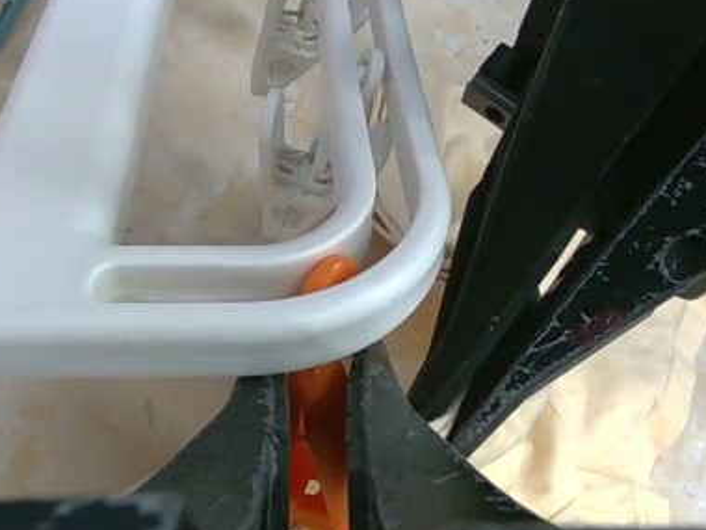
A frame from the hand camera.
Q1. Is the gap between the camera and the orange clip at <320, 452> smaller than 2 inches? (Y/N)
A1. N

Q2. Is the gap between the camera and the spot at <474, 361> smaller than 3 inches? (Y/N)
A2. N

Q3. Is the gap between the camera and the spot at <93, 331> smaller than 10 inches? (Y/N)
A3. Y

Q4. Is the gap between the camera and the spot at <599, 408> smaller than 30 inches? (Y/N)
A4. Y

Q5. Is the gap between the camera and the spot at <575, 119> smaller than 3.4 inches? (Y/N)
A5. N

